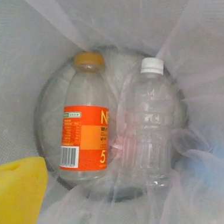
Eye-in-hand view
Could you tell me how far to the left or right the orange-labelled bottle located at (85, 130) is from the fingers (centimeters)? The left-right offset of the orange-labelled bottle located at (85, 130) with respect to the end effector is 6.2cm to the left.
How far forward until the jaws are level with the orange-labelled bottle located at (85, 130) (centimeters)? The forward distance from the fingertips along the gripper's axis to the orange-labelled bottle located at (85, 130) is 14.9cm.
